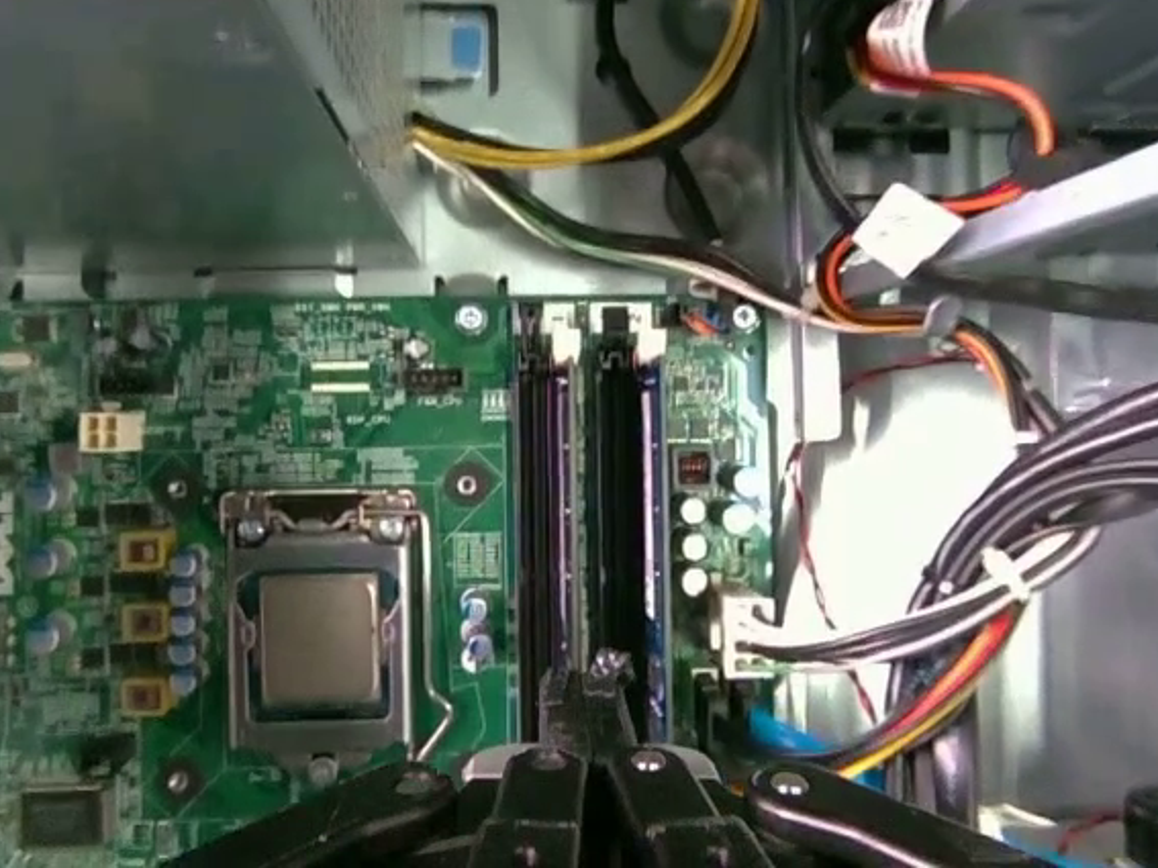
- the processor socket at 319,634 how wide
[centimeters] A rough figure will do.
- It's about 3 centimeters across.
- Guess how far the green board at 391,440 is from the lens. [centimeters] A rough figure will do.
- Somewhere near 21 centimeters.
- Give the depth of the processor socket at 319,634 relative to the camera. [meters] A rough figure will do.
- Somewhere near 0.20 meters.
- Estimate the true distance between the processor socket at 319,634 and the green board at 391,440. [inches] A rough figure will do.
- Somewhere around 2 inches.
